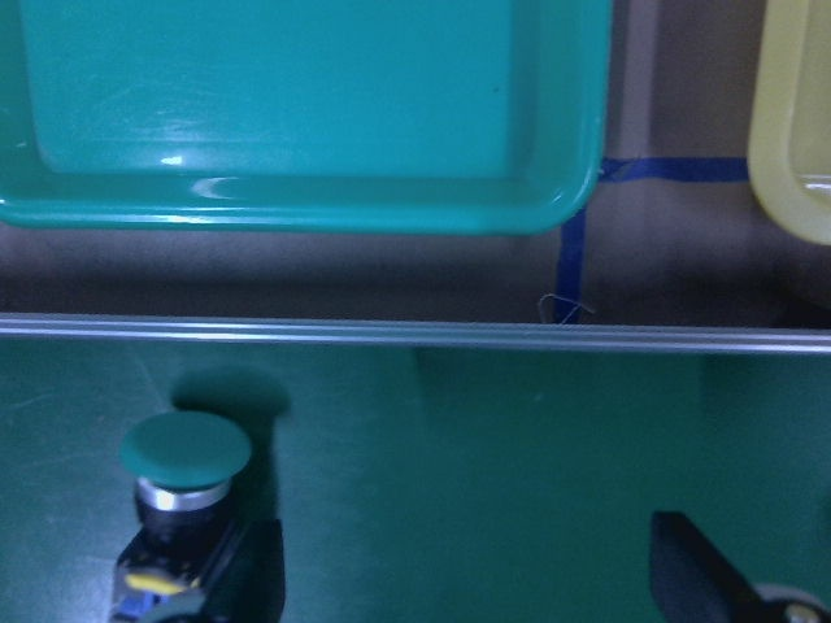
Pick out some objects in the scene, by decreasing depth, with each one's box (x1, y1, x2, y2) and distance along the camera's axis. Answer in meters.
1. teal plastic tray: [0, 0, 612, 234], 0.245 m
2. yellow plastic tray: [749, 0, 831, 244], 0.217 m
3. bottle with green cap: [110, 411, 252, 623], 0.203 m

